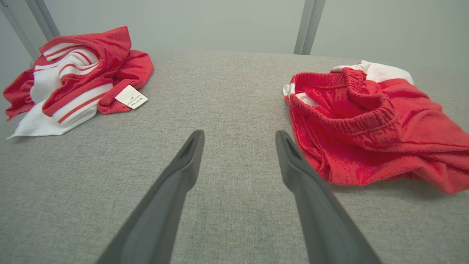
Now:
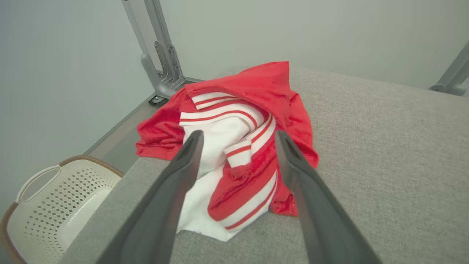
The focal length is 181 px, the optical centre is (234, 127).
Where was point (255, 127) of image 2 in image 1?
[89, 62]
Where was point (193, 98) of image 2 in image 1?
[44, 53]
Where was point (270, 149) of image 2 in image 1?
[96, 71]
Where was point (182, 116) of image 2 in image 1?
[36, 68]
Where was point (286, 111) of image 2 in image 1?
[117, 54]
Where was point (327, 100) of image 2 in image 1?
[174, 57]
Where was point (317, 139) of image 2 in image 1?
[155, 76]
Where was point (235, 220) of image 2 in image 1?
[63, 113]
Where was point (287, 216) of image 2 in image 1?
[112, 114]
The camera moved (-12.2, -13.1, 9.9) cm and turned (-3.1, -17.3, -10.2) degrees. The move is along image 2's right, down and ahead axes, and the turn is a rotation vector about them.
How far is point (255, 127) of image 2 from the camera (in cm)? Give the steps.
Same point in image 1: (89, 62)
Lens distortion: too large to triangulate
Depth ≈ 17.7 cm
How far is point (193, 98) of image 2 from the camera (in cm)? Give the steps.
Same point in image 1: (44, 53)
Lens distortion: too large to triangulate
Depth ≈ 21.3 cm
